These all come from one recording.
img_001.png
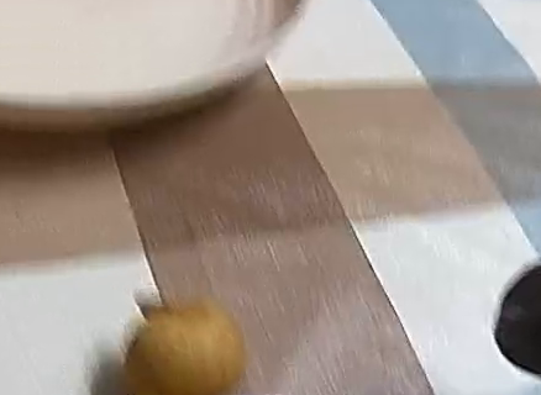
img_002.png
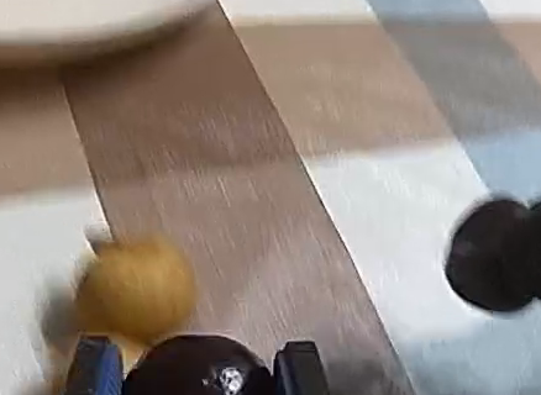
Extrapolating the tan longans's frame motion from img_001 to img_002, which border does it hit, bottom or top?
top
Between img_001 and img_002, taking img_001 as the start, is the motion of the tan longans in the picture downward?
no
